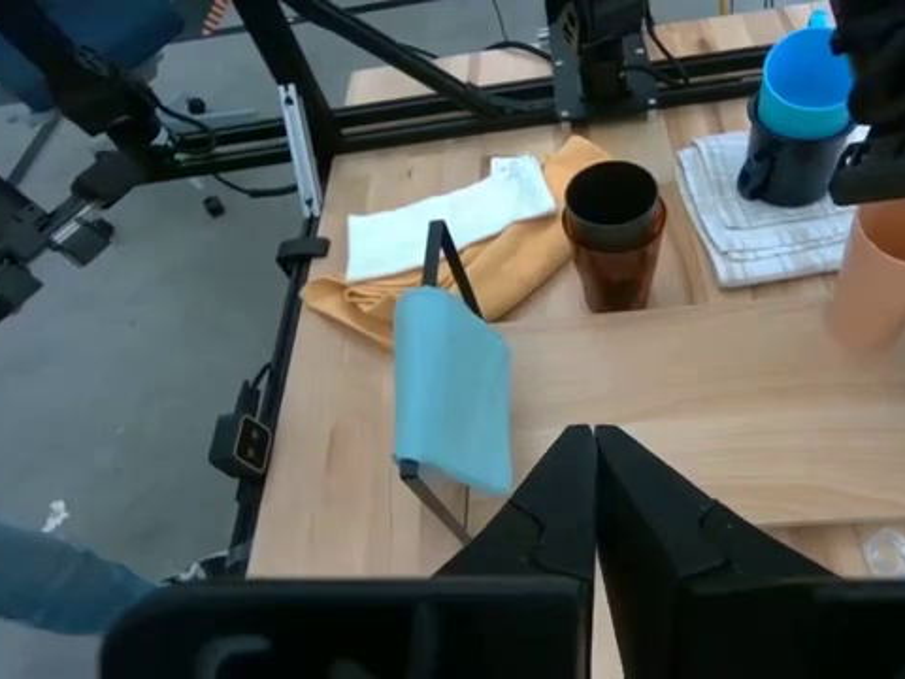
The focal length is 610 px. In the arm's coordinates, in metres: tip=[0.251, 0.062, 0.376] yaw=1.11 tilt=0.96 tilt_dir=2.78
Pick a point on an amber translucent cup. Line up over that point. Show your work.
Amber translucent cup: pixel (615, 238)
Spot straight below the gripper: (633, 673)
Error right in the image ≈ 0.010 m (measured in the arm's xy plane; from this camera angle, the point appears left of the landing spot)
Error up in the image ≈ 0.301 m
Image right, in the arm's axes = (cos(yaw), sin(yaw)) = (cos(1.11), sin(1.11)) = (0.445, 0.896)
Image up, in the arm's axes = (-sin(yaw), cos(yaw)) = (-0.896, 0.445)
Move = error right × image right + error up × image up = 0.010 × (0.445, 0.896) + 0.301 × (-0.896, 0.445) = (-0.265, 0.143) m
Goal = tip + move = (0.251, 0.062) + (-0.265, 0.143) = (-0.014, 0.205) m
Distance to move = √((-0.265)² + 0.143²) = 0.301 m
Lined up before the move (within 0.02 m)? 0.301 ≥ 0.02, so no
